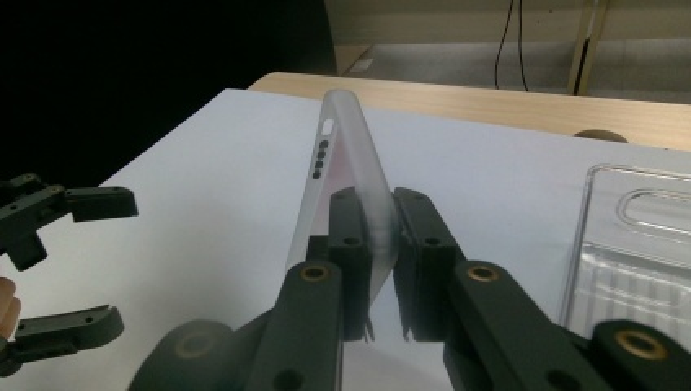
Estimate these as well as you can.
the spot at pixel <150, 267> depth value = 13.8 in.
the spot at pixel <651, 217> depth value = 10.1 in.
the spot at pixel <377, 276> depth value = 3.7 in.
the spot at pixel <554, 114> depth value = 15.5 in.
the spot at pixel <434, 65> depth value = 71.6 in.
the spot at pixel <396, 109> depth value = 18.9 in.
